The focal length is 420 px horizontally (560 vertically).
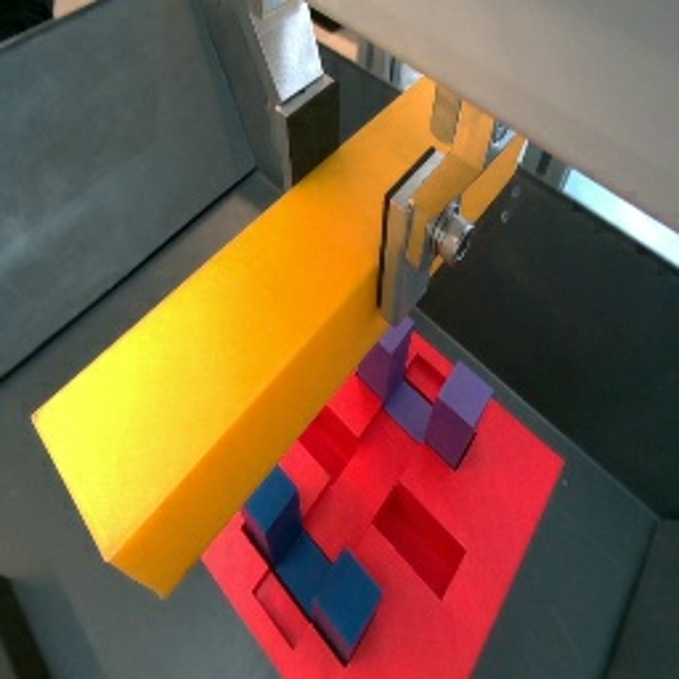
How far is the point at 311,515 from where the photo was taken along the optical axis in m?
0.320

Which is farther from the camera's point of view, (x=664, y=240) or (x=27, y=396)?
(x=664, y=240)

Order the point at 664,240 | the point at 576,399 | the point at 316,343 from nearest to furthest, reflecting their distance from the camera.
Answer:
the point at 316,343 < the point at 576,399 < the point at 664,240

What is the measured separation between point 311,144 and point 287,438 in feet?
0.237

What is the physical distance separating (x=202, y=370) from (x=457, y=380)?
0.761ft

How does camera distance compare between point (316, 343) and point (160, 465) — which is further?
point (316, 343)

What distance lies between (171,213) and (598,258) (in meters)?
0.449

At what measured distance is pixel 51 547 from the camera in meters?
0.351

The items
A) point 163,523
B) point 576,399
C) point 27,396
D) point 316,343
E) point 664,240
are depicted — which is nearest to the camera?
point 163,523

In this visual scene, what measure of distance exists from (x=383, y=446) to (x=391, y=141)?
0.232 metres

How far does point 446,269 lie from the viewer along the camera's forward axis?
1.349 feet

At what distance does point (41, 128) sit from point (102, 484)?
0.477m

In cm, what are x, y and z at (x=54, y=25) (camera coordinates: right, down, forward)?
(-30.2, -25.7, 44.7)

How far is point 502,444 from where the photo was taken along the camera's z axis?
13.22 inches

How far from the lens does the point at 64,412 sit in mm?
98

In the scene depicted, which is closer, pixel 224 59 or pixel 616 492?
pixel 616 492

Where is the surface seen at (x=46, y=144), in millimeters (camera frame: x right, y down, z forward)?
(-307, -157, 441)

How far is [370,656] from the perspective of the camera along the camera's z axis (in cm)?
27.0

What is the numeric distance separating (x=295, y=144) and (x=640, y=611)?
1.231 ft

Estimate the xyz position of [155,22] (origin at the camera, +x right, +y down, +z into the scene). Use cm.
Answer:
(-21.4, -28.7, 49.5)

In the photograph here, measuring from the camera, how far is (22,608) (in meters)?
0.330

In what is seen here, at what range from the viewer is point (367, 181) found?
0.139 metres

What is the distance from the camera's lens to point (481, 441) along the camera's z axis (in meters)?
0.337
